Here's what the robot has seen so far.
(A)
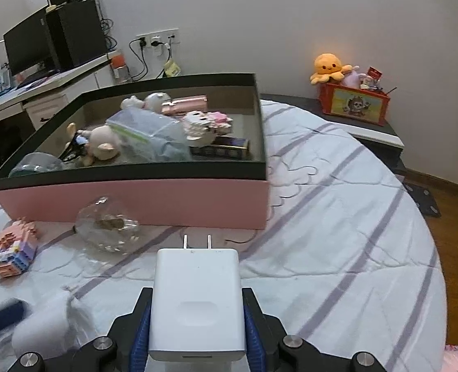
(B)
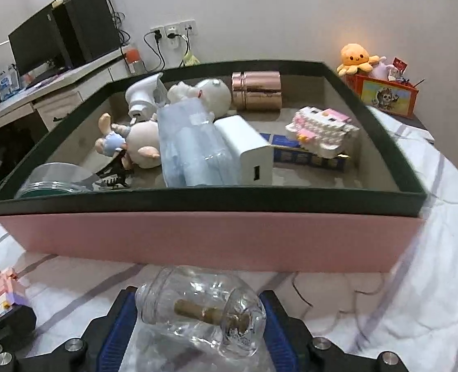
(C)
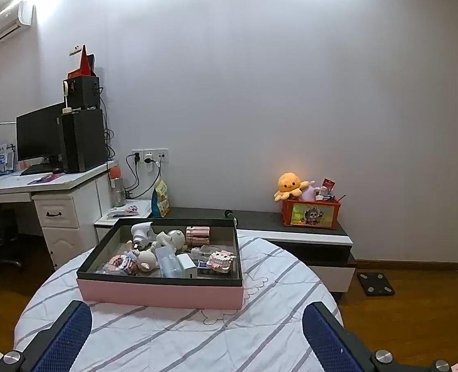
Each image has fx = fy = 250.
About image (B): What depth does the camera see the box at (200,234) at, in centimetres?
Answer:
About 11.8 centimeters.
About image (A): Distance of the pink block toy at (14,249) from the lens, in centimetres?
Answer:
About 15.1 centimeters.
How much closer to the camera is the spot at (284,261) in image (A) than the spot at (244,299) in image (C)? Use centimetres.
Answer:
22.8 centimeters.
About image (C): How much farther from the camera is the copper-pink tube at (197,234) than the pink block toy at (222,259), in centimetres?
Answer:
About 10.8 centimeters.
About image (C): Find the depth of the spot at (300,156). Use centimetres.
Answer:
About 153.5 centimeters.
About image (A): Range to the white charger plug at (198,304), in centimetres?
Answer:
About 9.2 centimeters.
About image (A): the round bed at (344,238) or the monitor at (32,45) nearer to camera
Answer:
The round bed.
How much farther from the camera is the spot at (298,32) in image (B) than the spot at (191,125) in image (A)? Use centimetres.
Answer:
80.1 centimeters.
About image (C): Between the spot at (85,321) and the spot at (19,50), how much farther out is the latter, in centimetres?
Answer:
About 128.3 centimeters.
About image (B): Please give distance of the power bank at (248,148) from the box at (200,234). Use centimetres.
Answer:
About 6.0 centimeters.
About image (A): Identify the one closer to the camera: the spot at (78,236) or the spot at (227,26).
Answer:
The spot at (78,236).
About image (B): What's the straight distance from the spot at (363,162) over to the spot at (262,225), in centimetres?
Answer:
About 11.2 centimeters.
